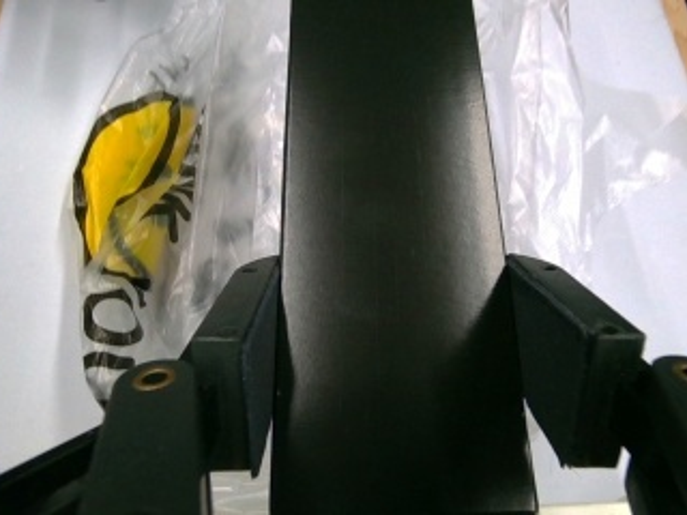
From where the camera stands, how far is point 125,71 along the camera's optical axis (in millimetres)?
253

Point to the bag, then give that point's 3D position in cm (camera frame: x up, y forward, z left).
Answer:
[147,215], at (2.0, 22.8, 9.5)

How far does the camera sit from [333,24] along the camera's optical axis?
123 millimetres

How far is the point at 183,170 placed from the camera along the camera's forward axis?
249 millimetres

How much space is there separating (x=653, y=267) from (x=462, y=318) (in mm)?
291

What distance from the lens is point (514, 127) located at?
0.266 metres

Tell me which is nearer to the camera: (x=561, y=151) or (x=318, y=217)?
(x=318, y=217)

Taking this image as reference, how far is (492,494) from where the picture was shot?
0.080 m

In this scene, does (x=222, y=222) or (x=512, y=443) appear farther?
(x=222, y=222)

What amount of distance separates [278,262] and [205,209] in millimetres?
160

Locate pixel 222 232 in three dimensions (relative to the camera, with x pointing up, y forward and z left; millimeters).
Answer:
(13, 250, 65)

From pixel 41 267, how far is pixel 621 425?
259 millimetres

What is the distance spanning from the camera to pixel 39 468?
6.1 cm

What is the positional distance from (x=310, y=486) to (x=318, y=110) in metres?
0.079

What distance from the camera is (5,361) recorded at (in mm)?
221

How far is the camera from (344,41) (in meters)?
0.120

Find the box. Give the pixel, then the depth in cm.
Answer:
(387, 215), 9.7 cm

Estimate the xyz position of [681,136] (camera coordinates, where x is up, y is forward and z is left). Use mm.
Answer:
(61, 231, -171)

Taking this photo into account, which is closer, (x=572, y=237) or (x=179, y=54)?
(x=572, y=237)
